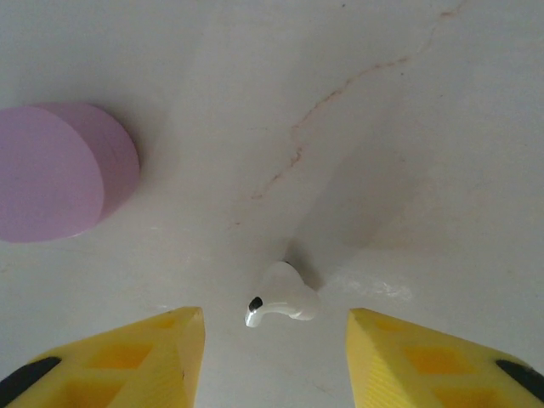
The distance between the lens and the loose white earbud at pixel 282,303 is 10.9 centimetres.
The approach depth from the fingertips to the pale purple case at pixel 59,170 is about 1.9 centimetres.
Aligning the TCP with the pale purple case at pixel 59,170 requires a shift to the left.
